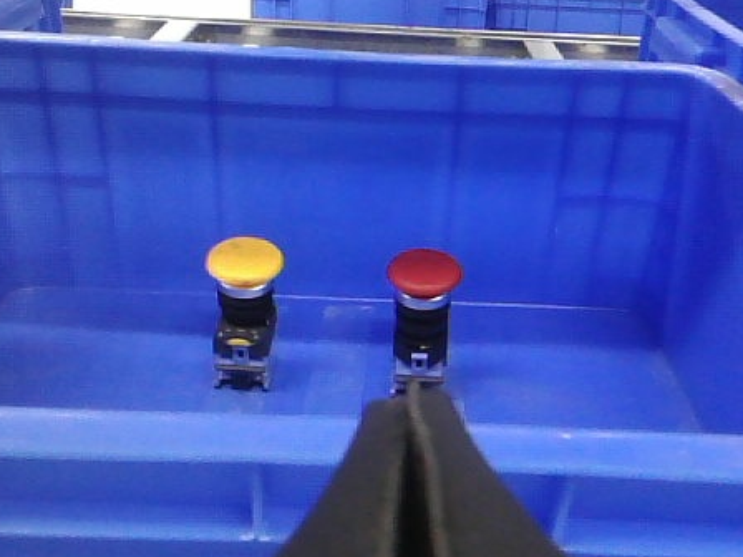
[request] Of the red button at (422, 272) and the orange-yellow button at (244, 261), how many sit further right in the photo than the orange-yellow button at (244, 261): one or none?
[reply] one
[request] If the camera pans left, does the orange-yellow button at (244, 261) leave the frame earlier or later than whatever is at the centre right now?
[reply] later
